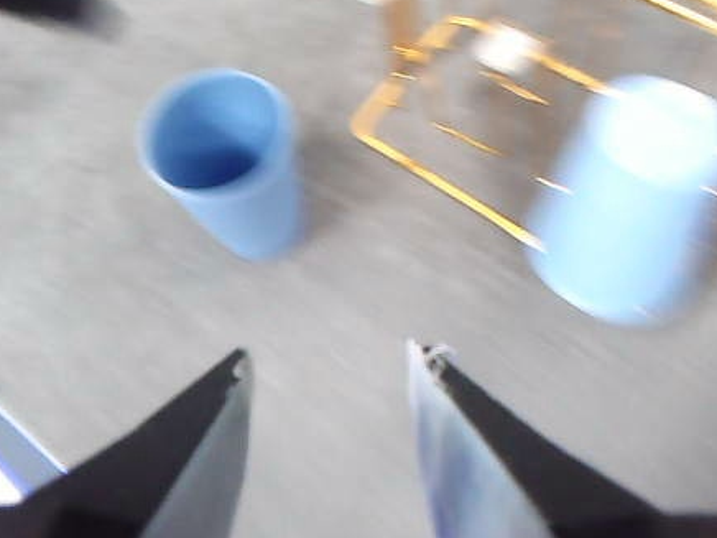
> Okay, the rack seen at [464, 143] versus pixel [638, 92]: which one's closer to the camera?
It's pixel [638, 92].
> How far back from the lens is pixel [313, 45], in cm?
I'd say 54.9 cm.
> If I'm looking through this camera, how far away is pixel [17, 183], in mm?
I'd say 527 mm.
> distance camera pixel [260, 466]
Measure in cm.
The depth is 43.0 cm.
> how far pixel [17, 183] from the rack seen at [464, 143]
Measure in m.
Roughly 0.319 m.
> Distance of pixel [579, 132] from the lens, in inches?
It's roughly 19.5 in from the lens.
